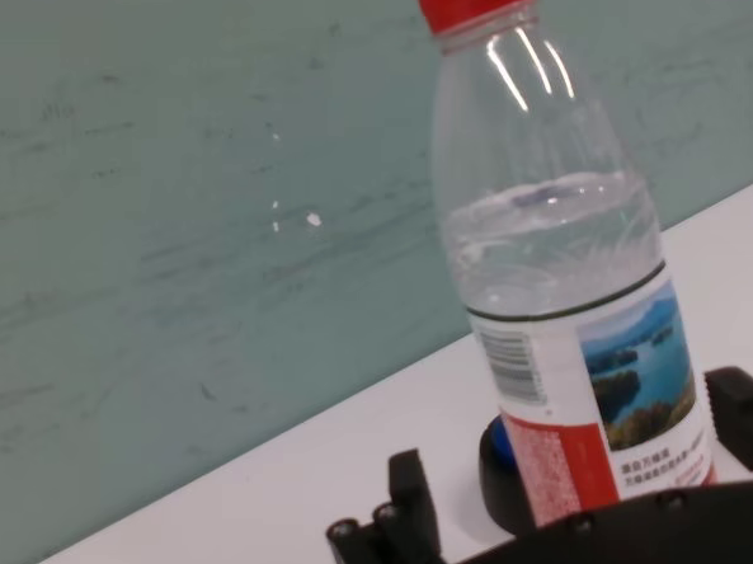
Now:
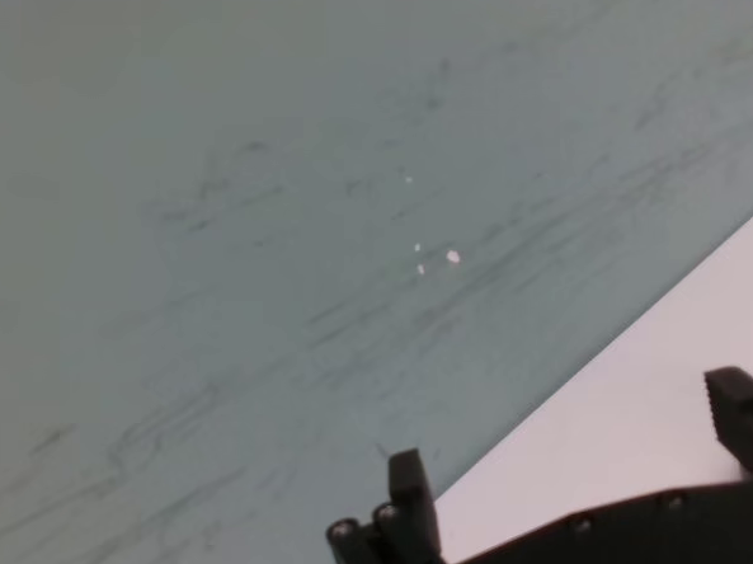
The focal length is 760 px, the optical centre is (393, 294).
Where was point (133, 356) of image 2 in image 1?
out of view
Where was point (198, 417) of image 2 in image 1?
[10, 328]
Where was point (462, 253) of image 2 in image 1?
[325, 218]
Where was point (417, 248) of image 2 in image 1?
[274, 205]
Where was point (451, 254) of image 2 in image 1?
[312, 217]
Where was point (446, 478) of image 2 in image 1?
[270, 432]
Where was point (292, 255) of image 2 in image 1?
[134, 191]
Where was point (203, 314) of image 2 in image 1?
[29, 232]
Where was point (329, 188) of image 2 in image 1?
[185, 132]
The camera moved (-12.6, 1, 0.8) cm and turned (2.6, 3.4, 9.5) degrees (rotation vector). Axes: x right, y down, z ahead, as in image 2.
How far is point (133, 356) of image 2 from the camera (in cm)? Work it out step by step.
In image 1: out of view, so can't triangulate
Depth by eye ≈ 38.3 cm
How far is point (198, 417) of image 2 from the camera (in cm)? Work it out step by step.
In image 1: (10, 328)
Lens distortion: small
Corrected for the turn = (10, 328) rotated by (-2.6, -3.4, -9.5) degrees = (-36, 433)
Disparity in x = -36 - 198 = -234 px
Pixels from centre = -36 - 393 = -429 px
Depth = (focal length · move right - pixels from centre · move ahead) / disparity = (760 · (-12.6) - (-429) · 0.8) / (-234) = (-9576 - (-343.2)) / (-234) = -9232.8 / (-234) = 39.5 cm
